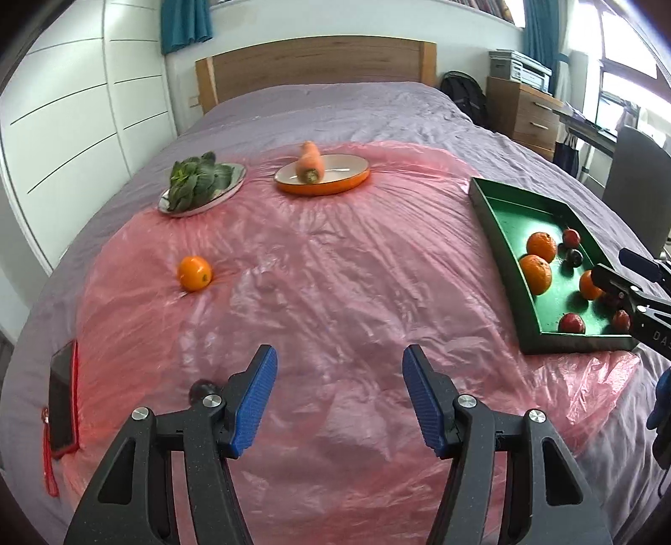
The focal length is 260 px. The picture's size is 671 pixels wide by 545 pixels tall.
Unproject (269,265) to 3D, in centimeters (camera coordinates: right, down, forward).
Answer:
(-7.0, -0.8, 27.0)

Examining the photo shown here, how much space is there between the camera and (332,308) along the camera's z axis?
0.727ft

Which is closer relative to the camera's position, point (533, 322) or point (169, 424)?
point (169, 424)

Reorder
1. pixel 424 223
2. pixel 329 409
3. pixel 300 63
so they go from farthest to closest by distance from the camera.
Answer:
pixel 300 63 → pixel 424 223 → pixel 329 409

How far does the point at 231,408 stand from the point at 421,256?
0.236 m

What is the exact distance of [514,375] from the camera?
15.7 centimetres

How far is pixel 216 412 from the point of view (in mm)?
65

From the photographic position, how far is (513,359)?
0.167m

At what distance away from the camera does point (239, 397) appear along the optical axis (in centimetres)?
7.3

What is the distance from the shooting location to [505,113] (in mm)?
1213

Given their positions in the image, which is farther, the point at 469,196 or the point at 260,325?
the point at 469,196

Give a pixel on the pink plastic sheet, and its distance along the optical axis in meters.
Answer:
(336, 272), 0.253 meters

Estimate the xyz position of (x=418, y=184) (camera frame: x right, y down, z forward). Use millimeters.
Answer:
(135, -145, 393)

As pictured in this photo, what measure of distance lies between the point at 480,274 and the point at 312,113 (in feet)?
3.126

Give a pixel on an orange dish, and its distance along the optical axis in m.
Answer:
[336,184], 0.381 m

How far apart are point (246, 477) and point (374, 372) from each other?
11.9cm

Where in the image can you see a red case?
[62,403]

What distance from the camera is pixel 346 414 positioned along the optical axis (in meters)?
0.155

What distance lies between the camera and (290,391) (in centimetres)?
17.3

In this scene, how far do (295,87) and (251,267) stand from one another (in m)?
1.319

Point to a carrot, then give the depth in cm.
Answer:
[310,163], 39.2 cm
